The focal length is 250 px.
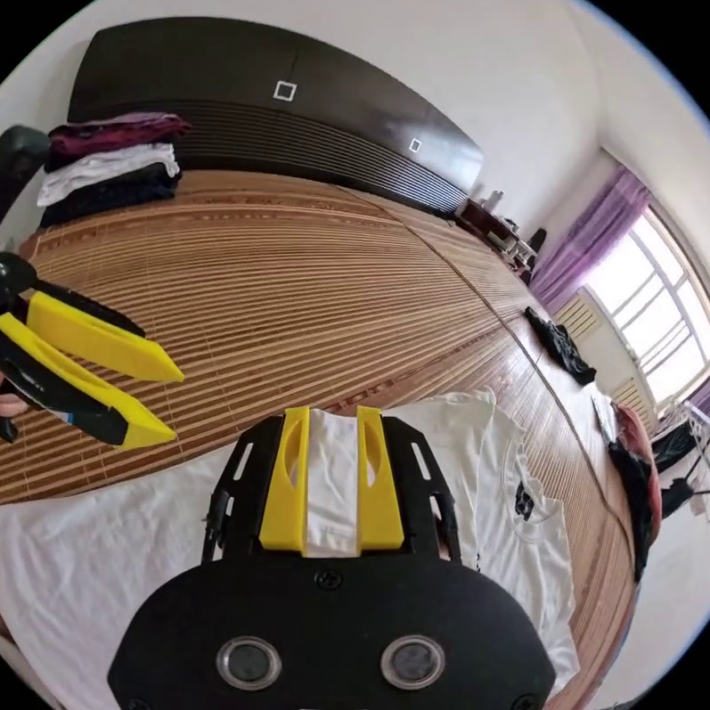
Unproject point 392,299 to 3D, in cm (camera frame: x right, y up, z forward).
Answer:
(8.4, 12.3, 55.1)

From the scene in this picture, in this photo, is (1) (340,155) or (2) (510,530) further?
(1) (340,155)

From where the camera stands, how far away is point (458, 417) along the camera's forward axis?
38.2 cm

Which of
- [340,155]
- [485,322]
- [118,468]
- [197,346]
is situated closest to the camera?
[118,468]

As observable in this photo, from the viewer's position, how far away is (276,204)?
0.627 m

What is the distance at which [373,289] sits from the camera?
1.790 ft

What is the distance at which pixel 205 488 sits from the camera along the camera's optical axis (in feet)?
0.635

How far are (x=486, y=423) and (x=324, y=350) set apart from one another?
11.92 inches

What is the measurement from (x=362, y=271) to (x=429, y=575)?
585mm

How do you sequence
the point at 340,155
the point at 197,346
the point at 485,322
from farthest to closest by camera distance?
the point at 340,155
the point at 485,322
the point at 197,346

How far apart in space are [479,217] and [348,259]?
2.312 metres

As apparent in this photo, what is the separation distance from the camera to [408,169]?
4.478 ft

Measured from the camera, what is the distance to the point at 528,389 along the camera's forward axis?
61.0 centimetres

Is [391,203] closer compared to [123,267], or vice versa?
[123,267]

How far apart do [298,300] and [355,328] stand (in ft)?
0.363

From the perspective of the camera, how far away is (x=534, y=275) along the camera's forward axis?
11.997ft

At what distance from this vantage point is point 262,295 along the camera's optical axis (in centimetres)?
39.6

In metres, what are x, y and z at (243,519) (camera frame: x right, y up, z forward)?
(-0.031, -0.046, 0.056)

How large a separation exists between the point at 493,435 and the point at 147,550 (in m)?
0.544

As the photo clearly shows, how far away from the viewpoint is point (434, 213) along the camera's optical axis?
6.025ft

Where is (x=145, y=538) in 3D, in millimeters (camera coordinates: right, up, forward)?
(-193, -168, 137)

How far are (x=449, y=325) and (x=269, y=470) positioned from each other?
0.597m
